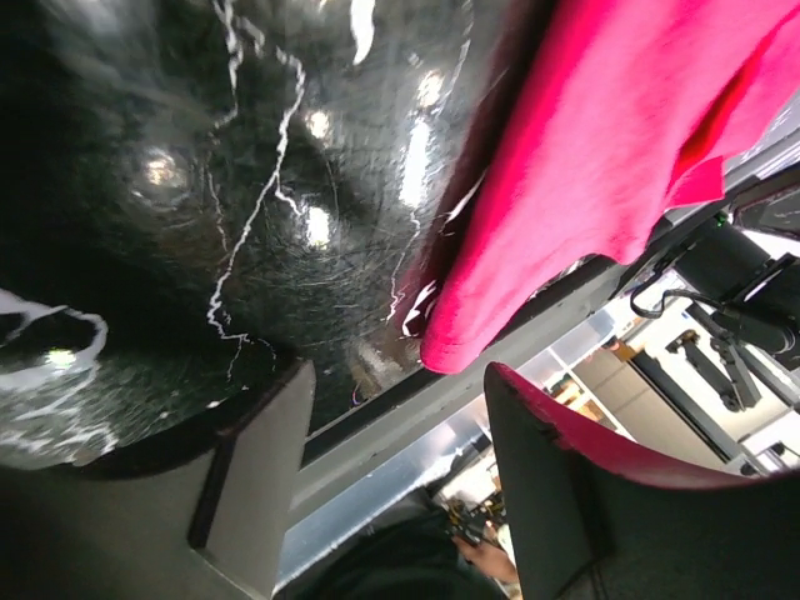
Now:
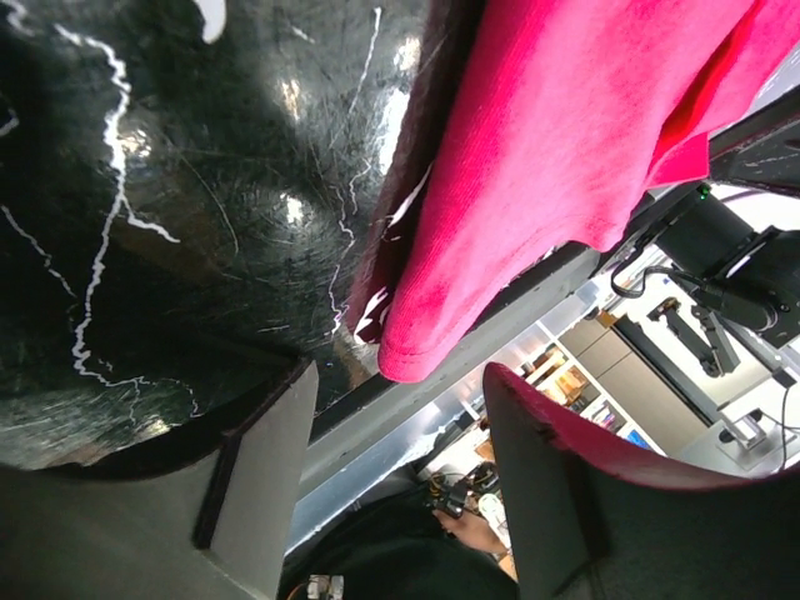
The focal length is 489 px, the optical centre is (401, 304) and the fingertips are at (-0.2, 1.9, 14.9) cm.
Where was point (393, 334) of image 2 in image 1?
[438, 324]
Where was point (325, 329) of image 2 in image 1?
[382, 314]
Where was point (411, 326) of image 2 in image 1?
[456, 316]
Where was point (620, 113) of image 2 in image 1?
[644, 133]
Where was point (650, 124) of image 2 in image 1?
[669, 144]
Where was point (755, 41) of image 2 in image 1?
[763, 76]
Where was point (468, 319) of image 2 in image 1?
[503, 317]
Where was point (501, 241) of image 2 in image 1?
[536, 246]
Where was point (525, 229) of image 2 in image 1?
[556, 237]
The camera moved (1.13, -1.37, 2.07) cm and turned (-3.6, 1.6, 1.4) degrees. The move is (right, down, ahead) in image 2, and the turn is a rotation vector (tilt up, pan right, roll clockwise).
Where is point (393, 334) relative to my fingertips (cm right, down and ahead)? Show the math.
Match in image 1: (438, 324)
Lens distortion: small
Without the rotation = (438, 324) rotated by (3.6, -1.6, -1.4) degrees = (424, 293)
Parallax in y = 293 - 334 = -41 px
Pixels from centre = 293 - 304 = -11 px
Depth = (focal length * move down - pixels from centre * move ahead) / parallax = (489 * (-1.37) - (-11) * 2.07) / (-41) = (-669.93 - (-22.77)) / (-41) = -647.16 / (-41) = 15.8 cm
Right of the camera = (x - centre x) * depth / focal length = (393 - 401) * 15.8 / 489 = -0.3 cm
Down from the camera = (y - centre y) * depth / focal length = (334 - 304) * 15.8 / 489 = 1.0 cm
Offset = (right, down, depth) - fingertips = (-0.3, 1.0, 15.8) - (-0.2, 1.9, 14.9) = (-0.1, -0.9, 0.9) cm
Between the fingers? maybe
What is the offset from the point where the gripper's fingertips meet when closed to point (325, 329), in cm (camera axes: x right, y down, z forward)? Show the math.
Match in image 1: (382, 314)
Lens distortion: small
Without the rotation = (382, 314) rotated by (3.6, -1.6, -1.4) degrees = (368, 284)
Parallax in y = 284 - 329 = -45 px
Pixels from centre = 284 - 304 = -20 px
Depth = (focal length * move down - pixels from centre * move ahead) / parallax = (489 * (-1.37) - (-20) * 2.07) / (-45) = (-669.93 - (-41.4)) / (-45) = -628.53 / (-45) = 14.0 cm
Right of the camera = (x - centre x) * depth / focal length = (325 - 401) * 14.0 / 489 = -2.2 cm
Down from the camera = (y - centre y) * depth / focal length = (329 - 304) * 14.0 / 489 = 0.7 cm
Offset = (right, down, depth) - fingertips = (-2.2, 0.7, 14.0) - (-0.2, 1.9, 14.9) = (-2.0, -1.2, -0.9) cm
Between the fingers? maybe
